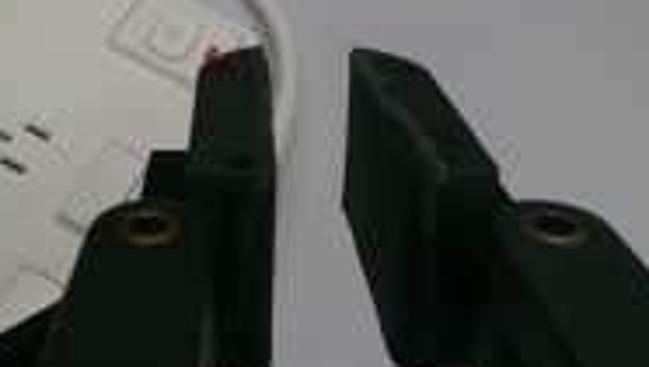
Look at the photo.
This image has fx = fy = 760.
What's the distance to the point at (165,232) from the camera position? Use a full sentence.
Along the camera's viewing axis, the point at (165,232) is 2.9 inches out.

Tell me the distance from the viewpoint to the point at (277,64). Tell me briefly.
The point at (277,64) sits 10.7 inches from the camera.

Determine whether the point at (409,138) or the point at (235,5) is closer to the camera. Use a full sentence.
From the camera's viewpoint, the closer of the point at (409,138) and the point at (235,5) is the point at (409,138).

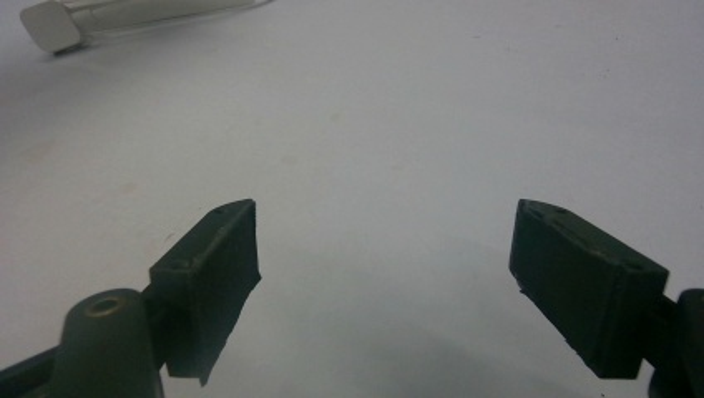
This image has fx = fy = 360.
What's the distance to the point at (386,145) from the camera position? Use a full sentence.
Along the camera's viewing axis, the point at (386,145) is 7.8 inches out.

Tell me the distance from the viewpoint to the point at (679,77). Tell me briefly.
The point at (679,77) sits 8.2 inches from the camera.

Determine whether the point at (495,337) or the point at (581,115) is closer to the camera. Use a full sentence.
From the camera's viewpoint, the closer of the point at (495,337) and the point at (581,115) is the point at (495,337).

